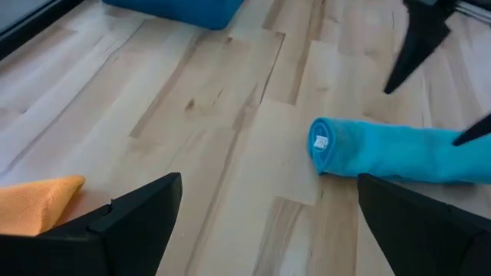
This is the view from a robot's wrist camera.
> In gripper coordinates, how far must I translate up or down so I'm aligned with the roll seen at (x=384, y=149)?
Down 3.8 centimeters
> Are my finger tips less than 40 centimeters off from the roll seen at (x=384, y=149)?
Yes
